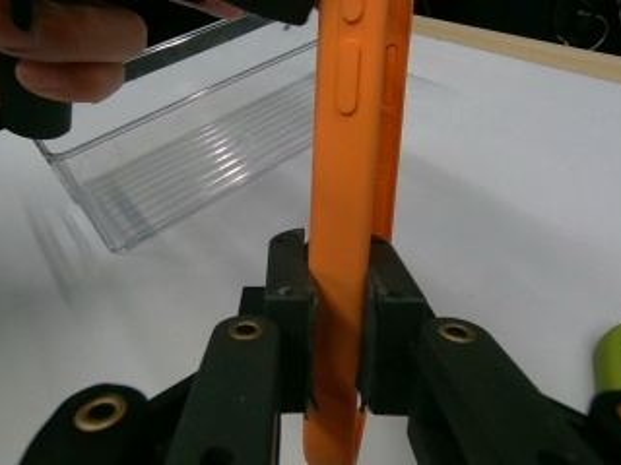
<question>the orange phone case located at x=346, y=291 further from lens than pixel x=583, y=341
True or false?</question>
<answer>false</answer>
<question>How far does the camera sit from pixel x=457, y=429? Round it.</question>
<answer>It's 5 cm away.</answer>
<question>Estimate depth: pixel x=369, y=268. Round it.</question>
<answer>Estimated at 9 cm.</answer>
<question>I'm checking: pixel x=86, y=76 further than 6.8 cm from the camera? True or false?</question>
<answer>true</answer>
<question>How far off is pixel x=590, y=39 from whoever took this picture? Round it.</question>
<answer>About 137 cm from the camera.</answer>
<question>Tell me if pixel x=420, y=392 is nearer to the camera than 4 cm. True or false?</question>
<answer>false</answer>
